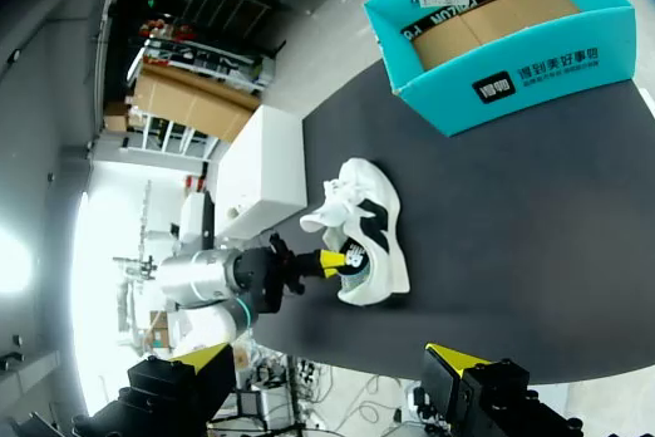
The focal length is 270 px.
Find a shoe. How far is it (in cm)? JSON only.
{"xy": [358, 215], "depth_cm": 43.0}
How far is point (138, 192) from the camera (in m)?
3.825
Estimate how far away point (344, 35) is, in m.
1.842
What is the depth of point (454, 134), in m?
0.387
